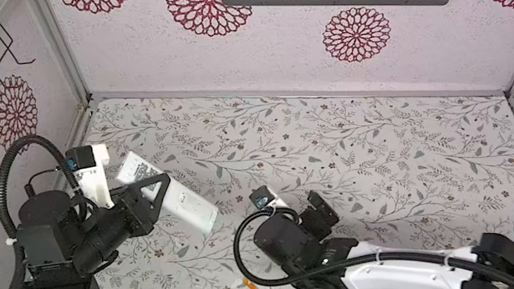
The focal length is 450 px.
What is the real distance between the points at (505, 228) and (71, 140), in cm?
107.5
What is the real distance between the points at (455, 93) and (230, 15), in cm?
65.8
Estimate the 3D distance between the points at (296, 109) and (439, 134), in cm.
37.2
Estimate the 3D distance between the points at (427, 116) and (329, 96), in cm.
26.6
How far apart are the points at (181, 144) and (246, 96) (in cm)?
23.2
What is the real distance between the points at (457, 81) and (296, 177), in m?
0.55
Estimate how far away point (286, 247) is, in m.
0.66
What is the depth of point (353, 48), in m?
1.18
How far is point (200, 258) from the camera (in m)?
0.94
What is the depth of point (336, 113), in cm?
119.9
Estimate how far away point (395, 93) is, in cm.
127.7
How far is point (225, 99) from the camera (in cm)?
123.2
